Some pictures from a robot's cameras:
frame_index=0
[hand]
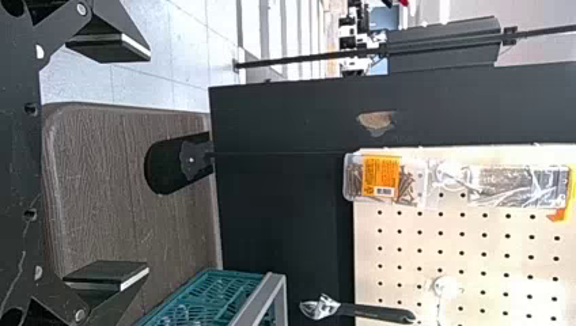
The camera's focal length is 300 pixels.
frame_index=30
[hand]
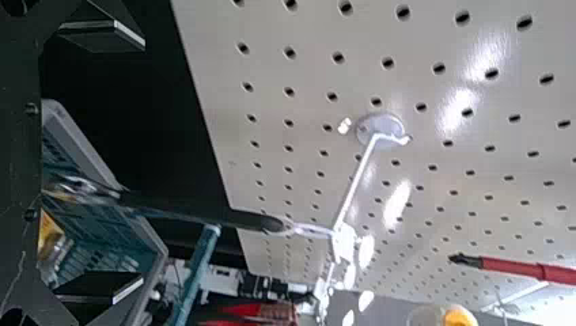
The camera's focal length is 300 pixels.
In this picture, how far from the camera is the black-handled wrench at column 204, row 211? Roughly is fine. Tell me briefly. 16 centimetres.
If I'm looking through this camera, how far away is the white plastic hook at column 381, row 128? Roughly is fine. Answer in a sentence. It's 21 centimetres away.
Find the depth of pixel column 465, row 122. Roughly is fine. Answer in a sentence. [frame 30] I'd say 19 centimetres.
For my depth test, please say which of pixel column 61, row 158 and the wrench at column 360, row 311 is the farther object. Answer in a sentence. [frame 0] I think the wrench at column 360, row 311.
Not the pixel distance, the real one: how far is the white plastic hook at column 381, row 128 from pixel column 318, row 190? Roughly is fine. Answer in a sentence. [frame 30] The distance is about 10 centimetres.
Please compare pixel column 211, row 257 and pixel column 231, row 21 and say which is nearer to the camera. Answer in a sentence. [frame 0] It's pixel column 211, row 257.
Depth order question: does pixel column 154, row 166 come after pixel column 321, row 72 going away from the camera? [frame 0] no
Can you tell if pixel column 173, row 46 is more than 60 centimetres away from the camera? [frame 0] yes
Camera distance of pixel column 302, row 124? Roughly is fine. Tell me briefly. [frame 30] About 22 centimetres from the camera.
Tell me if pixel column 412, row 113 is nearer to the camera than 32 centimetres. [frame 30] yes
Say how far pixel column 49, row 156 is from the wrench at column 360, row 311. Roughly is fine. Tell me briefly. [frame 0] Roughly 40 centimetres in a straight line.
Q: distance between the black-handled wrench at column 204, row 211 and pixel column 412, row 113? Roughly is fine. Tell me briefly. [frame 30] Somewhere around 15 centimetres.
